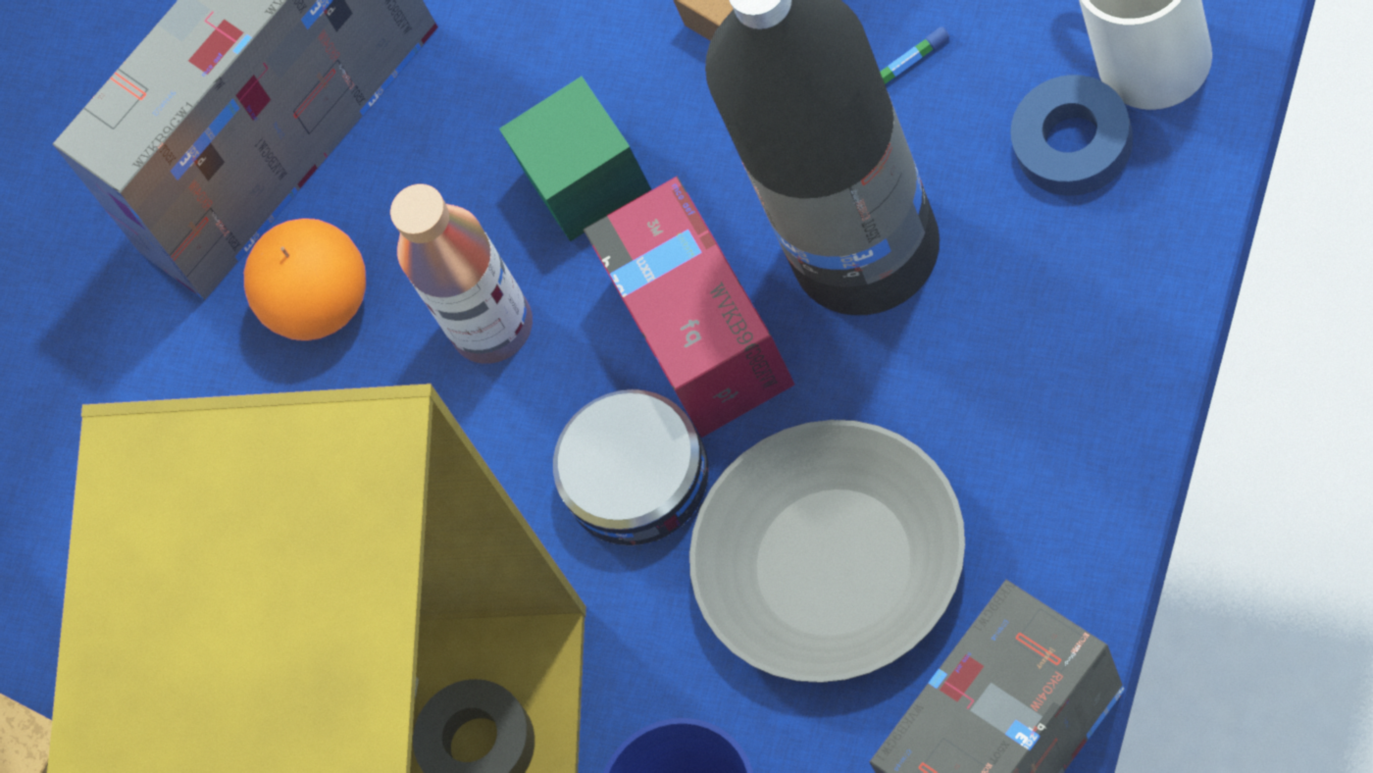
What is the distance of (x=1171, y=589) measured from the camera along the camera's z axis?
10.356 ft

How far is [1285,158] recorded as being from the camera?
328.2cm

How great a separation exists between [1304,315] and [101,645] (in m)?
1.493

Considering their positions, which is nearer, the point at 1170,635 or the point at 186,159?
the point at 186,159

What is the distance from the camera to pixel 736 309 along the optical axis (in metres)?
2.244

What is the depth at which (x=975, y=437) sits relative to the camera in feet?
7.410

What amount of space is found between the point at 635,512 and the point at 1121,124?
1.176 ft

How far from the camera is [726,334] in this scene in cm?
223.9

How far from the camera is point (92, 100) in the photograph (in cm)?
229.9

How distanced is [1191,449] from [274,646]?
569 mm

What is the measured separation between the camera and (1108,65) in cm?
228.5

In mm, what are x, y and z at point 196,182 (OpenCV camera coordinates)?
(-285, -118, 2327)

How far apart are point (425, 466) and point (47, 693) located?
45.3 centimetres

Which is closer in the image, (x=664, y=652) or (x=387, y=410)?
(x=387, y=410)

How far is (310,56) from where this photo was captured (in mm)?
2349

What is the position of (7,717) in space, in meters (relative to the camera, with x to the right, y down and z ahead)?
(-0.387, 0.189, 2.283)

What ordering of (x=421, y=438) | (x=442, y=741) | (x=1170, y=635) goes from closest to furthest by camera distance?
(x=421, y=438) < (x=442, y=741) < (x=1170, y=635)
